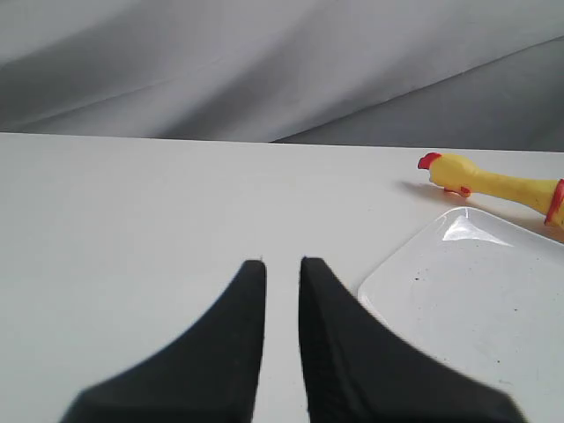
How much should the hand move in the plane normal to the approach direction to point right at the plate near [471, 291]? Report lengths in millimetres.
Right: 170 millimetres, then down: 150 millimetres.

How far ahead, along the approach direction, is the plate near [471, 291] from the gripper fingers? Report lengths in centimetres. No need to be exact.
24 centimetres.

